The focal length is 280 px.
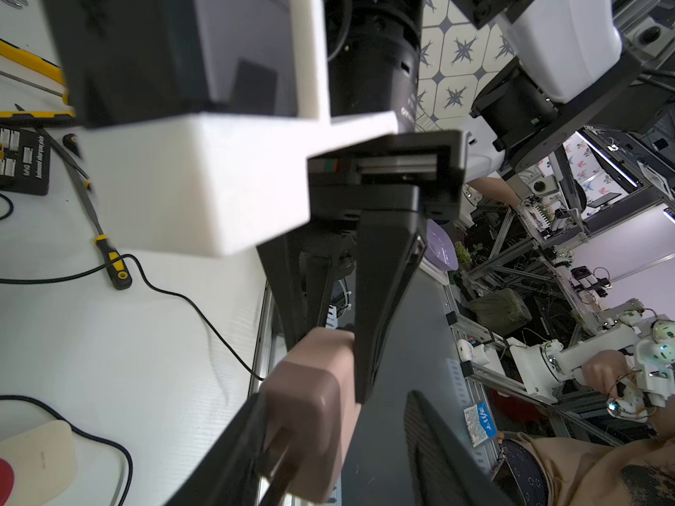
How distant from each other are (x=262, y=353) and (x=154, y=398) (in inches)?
4.93

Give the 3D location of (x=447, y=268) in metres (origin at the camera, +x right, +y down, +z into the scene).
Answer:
(0.301, 0.040, 0.788)

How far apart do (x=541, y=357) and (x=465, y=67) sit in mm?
754

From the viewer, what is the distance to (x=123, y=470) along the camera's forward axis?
0.243m

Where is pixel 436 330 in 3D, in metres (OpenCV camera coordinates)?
(0.238, 0.173, 0.690)

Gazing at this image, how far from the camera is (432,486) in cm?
7.6

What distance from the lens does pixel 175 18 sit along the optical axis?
0.141ft

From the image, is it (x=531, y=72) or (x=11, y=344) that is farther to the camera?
(x=11, y=344)

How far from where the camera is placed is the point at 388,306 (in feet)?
0.384

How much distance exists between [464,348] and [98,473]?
2.289 feet

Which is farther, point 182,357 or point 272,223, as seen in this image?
point 182,357

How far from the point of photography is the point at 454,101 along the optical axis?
23.36 inches

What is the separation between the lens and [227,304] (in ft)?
1.241

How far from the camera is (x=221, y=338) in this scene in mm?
349

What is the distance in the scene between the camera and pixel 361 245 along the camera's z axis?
115 millimetres

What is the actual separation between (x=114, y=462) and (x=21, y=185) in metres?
0.265

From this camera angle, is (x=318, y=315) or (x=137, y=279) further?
(x=137, y=279)

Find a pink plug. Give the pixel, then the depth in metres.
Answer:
[308,408], 0.089 metres
